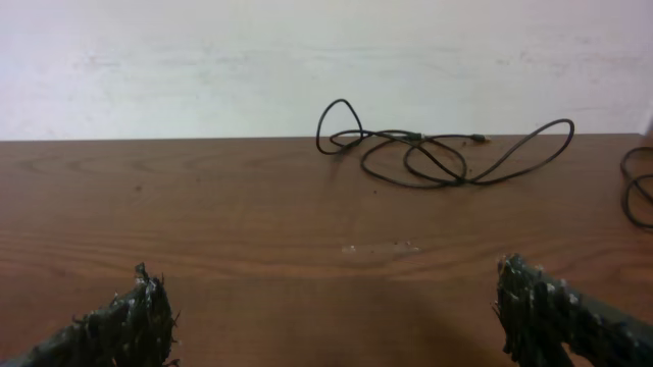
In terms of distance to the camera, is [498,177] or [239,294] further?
[498,177]

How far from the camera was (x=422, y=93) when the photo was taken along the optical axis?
56.2cm

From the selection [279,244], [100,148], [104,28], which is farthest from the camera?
[100,148]

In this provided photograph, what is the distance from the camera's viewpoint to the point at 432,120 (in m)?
0.585

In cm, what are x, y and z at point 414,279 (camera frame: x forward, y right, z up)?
(31.4, 8.7, -9.3)

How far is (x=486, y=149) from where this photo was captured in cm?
54.4

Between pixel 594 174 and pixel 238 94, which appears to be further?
pixel 238 94

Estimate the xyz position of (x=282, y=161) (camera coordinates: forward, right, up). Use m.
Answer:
(0.534, -0.067, 0.033)

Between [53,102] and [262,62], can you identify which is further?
[53,102]

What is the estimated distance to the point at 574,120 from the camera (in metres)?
0.570

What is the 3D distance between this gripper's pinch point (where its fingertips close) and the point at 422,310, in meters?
0.222

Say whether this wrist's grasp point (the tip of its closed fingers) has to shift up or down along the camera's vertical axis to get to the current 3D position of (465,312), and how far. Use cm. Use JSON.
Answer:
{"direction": "down", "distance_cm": 7.7}

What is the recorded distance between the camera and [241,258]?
347 millimetres

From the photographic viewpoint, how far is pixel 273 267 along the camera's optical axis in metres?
0.334

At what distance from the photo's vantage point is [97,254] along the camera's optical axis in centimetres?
36.0

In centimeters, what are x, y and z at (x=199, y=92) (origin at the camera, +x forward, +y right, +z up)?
(58.3, -21.9, 15.9)

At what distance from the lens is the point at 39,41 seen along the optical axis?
1.827 feet

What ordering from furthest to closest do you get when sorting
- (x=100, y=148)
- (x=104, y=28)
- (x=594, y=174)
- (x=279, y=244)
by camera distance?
(x=100, y=148) → (x=104, y=28) → (x=594, y=174) → (x=279, y=244)

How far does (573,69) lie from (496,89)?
120 mm

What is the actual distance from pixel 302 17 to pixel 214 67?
0.561 feet

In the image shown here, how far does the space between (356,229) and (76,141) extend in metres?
0.594

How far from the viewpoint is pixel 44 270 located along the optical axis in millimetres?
341

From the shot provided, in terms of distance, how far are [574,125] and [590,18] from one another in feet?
0.566

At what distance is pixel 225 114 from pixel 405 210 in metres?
0.373

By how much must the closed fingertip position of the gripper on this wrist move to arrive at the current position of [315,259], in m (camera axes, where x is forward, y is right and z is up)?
(0.247, -0.008, -0.045)

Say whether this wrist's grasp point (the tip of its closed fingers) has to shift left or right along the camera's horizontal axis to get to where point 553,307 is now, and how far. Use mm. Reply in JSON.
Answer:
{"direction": "right", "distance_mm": 51}

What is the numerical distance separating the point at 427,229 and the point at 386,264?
7.5 cm
